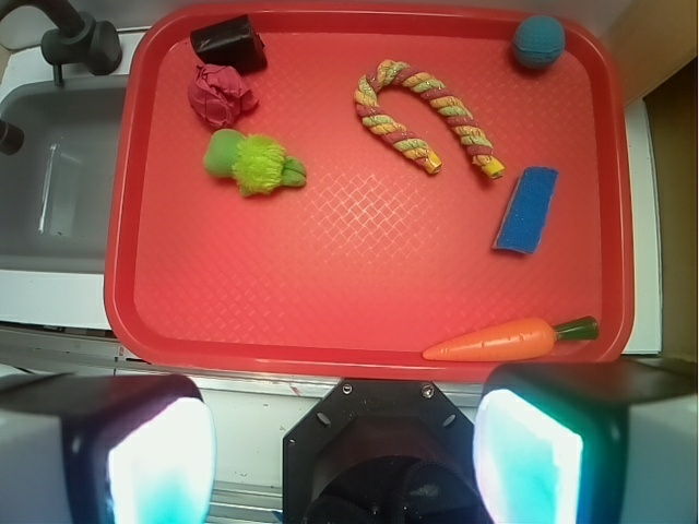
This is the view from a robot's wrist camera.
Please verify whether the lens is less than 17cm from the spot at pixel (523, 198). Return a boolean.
False
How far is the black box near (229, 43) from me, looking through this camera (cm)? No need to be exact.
27cm.
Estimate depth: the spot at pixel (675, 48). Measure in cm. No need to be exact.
23cm.
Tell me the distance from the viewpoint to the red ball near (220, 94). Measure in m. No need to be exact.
0.27m.
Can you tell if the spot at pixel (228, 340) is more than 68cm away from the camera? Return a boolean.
False
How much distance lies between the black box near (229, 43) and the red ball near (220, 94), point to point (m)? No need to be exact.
0.04m.
